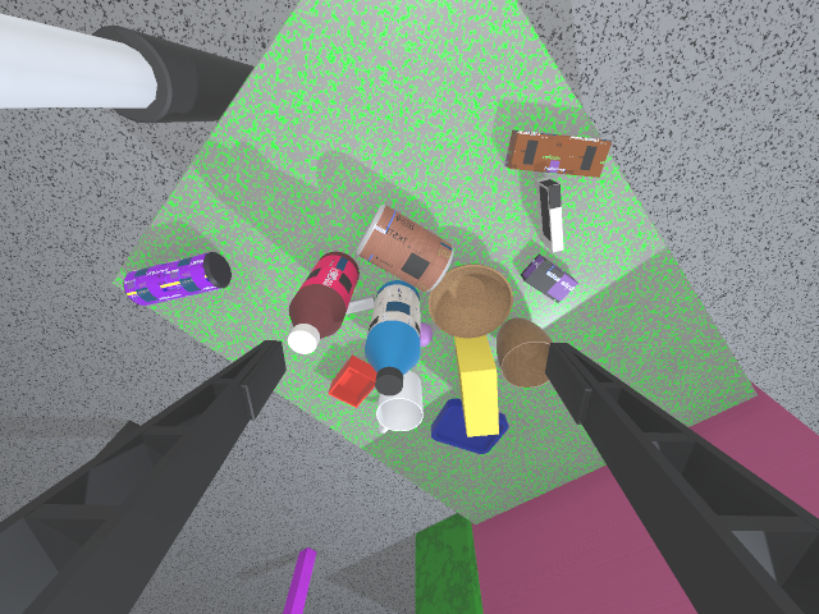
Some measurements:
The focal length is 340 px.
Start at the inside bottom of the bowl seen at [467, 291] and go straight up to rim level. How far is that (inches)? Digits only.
1.4
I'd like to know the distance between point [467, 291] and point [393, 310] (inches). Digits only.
5.4
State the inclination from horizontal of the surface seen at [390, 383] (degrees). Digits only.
1
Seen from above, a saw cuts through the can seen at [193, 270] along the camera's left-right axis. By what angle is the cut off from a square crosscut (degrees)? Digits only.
74
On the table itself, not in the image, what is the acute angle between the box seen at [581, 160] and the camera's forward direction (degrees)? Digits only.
87
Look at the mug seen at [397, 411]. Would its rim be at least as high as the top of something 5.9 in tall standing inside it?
No.
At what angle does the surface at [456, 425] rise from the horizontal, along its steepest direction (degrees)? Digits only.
0
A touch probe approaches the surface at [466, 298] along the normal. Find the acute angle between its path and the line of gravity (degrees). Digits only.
0
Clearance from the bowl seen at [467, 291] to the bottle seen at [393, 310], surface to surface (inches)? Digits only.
0.5
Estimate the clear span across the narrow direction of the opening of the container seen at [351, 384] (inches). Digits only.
2.0
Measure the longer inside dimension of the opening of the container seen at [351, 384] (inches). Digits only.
2.7
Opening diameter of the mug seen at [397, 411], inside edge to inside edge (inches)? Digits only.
2.9
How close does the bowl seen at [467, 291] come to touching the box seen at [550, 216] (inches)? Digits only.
2.6
